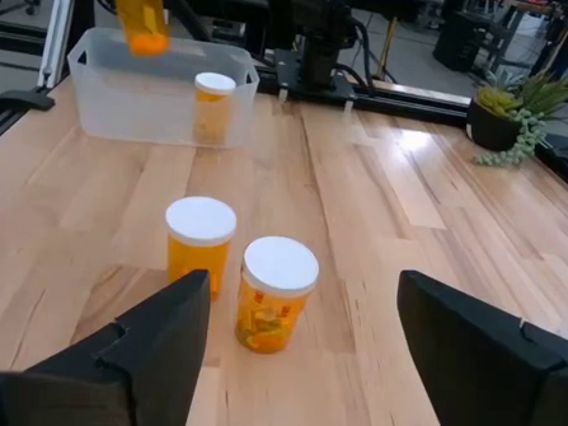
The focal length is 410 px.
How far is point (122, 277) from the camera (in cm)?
30.2
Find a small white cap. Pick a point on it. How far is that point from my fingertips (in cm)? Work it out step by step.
Where the fingertips would meet: at (311, 286), depth ≈ 10.9 cm
Small white cap: at (212, 83), depth ≈ 44.4 cm
Forward = object depth - fingertip depth = 44.4 - 10.9 = 33.5 cm
Right of the fingertips ≈ -7.3 cm
Down from the fingertips ≈ -16.1 cm
Distance = √(forward² + right² + down²) = √(33.5² + (-7.3)² + (-16.1)²) = 37.9 cm
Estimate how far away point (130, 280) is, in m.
0.30
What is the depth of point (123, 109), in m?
0.43
